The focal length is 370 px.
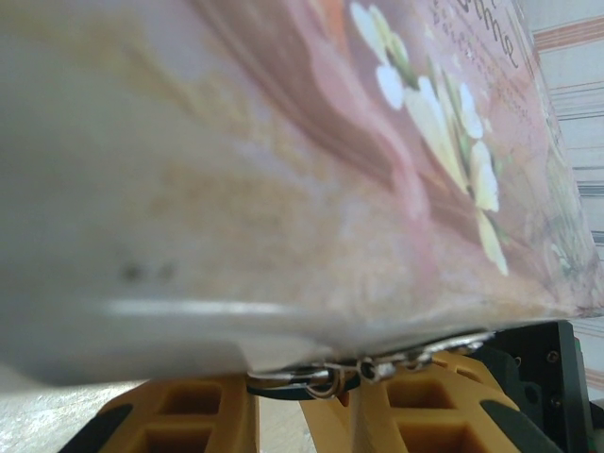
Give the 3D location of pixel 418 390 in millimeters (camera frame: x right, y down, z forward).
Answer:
(22, 31, 68)

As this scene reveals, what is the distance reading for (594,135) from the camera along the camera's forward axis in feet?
1.739

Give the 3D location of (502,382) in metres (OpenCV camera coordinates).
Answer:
(0.068, 0.053, 0.121)

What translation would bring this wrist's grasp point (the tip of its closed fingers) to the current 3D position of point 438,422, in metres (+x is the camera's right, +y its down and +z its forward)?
(0.021, -0.003, -0.037)

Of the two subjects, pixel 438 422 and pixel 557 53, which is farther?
pixel 557 53

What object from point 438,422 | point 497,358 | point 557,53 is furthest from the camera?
point 557,53

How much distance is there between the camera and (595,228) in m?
0.545

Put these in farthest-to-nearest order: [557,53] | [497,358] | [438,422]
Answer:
[557,53]
[497,358]
[438,422]

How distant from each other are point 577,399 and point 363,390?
0.106 metres

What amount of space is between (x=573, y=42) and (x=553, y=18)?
0.048m

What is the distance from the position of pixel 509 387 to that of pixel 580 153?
0.572 metres

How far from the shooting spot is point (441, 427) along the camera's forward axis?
2.21 inches

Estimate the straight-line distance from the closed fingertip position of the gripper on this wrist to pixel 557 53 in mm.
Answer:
660

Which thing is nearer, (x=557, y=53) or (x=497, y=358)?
(x=497, y=358)

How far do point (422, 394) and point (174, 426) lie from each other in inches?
1.71

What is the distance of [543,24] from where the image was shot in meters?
0.549

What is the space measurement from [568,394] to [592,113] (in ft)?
1.857

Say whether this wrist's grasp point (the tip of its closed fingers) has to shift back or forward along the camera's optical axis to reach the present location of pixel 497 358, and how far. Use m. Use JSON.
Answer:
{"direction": "forward", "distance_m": 0.032}

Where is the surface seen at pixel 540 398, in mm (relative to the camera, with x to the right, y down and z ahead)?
(84, 61, 126)

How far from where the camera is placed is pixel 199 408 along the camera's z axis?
0.070 metres

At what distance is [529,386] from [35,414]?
6.78 inches

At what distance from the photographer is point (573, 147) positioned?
0.547m

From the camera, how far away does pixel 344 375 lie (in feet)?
0.234

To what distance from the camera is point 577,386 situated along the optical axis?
0.128 m

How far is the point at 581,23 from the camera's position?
521 millimetres
